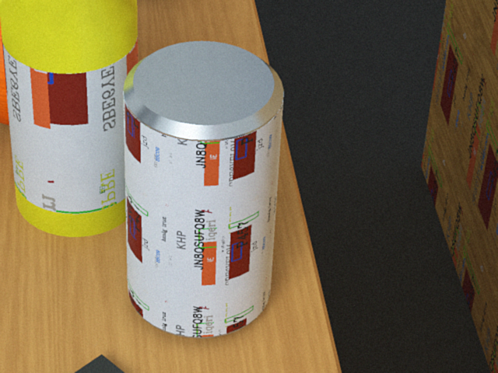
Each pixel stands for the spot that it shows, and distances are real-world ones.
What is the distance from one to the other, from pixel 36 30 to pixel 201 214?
0.110 metres

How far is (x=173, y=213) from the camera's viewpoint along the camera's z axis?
0.600m

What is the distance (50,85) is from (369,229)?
3.820 ft

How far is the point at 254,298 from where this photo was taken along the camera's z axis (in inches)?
25.45

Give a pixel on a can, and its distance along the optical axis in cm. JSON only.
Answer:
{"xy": [201, 186], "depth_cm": 58.9}

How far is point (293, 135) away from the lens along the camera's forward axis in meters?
1.912

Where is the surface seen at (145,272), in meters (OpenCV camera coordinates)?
(-0.045, 0.038, 0.633)

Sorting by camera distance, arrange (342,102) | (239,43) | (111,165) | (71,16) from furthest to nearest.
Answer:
(342,102) > (239,43) > (111,165) > (71,16)

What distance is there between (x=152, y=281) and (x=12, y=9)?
5.26 inches

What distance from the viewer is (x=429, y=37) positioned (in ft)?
6.876

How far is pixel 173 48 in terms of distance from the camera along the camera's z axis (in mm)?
612

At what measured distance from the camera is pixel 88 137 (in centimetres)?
66.1

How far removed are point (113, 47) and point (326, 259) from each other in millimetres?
1116

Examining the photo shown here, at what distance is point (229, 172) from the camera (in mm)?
586

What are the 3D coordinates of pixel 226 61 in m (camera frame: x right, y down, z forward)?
(-0.009, -0.052, 0.606)

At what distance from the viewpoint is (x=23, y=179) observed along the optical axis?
690 mm

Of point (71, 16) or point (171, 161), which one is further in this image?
point (71, 16)

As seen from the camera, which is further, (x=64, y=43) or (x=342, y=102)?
(x=342, y=102)
